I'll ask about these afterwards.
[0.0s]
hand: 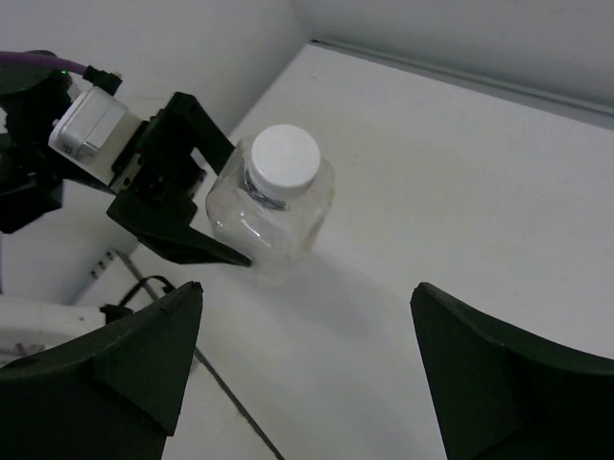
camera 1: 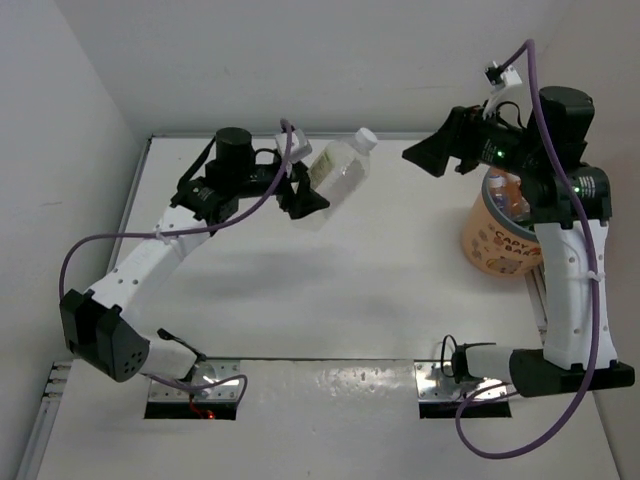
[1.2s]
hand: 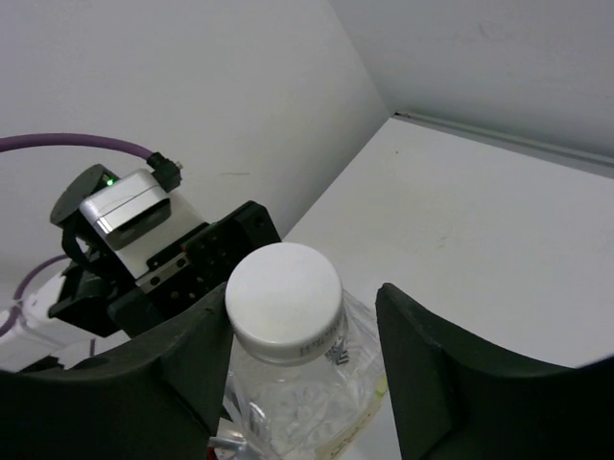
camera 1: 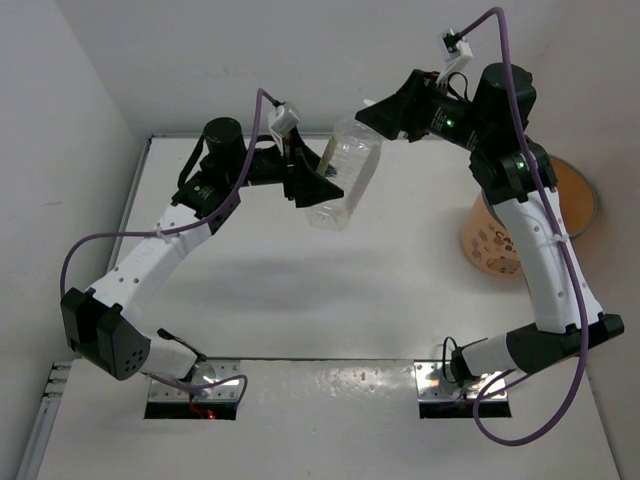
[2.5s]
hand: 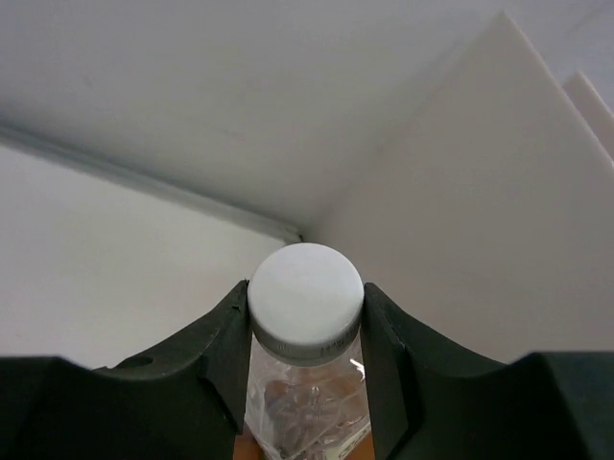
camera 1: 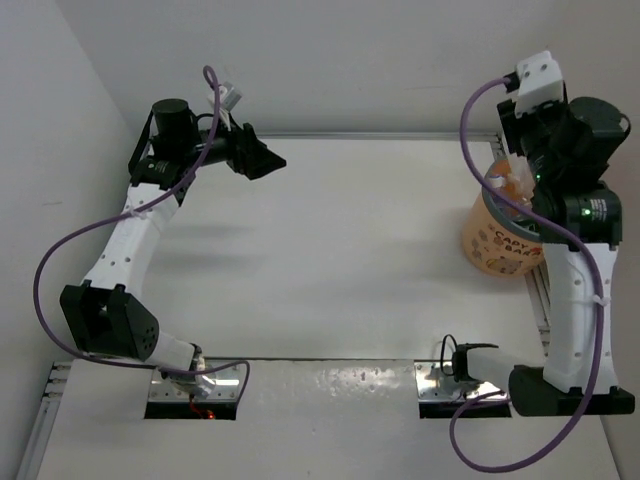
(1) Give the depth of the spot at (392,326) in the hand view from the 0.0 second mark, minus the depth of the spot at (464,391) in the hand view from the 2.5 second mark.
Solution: 53.2 centimeters
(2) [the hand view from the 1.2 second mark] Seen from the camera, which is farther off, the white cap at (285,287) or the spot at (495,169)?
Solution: The spot at (495,169)
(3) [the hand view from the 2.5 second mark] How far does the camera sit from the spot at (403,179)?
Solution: Approximately 62.9 centimeters
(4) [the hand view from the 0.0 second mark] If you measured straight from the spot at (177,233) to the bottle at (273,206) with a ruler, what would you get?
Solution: Approximately 10.8 centimeters
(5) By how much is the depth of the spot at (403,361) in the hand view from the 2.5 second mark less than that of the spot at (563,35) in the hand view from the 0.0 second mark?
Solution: 48.7 centimeters
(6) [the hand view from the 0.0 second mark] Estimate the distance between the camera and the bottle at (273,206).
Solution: Approximately 23.6 centimeters
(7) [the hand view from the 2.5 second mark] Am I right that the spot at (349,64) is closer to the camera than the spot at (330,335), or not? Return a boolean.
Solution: False
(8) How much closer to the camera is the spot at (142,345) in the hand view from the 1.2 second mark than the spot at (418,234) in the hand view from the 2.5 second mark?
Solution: 47.0 centimeters
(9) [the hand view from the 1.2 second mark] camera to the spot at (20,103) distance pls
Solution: Approximately 64.1 centimeters
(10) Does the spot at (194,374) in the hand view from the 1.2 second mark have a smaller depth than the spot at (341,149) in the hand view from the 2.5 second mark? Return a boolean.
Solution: True
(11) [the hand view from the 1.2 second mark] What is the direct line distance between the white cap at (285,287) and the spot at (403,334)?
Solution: Approximately 4.3 centimeters
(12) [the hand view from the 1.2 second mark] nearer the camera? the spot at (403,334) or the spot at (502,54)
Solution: The spot at (403,334)
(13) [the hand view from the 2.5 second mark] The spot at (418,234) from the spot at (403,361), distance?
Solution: Approximately 49.5 centimeters
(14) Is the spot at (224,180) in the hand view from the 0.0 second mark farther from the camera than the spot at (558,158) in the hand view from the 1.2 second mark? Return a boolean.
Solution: False
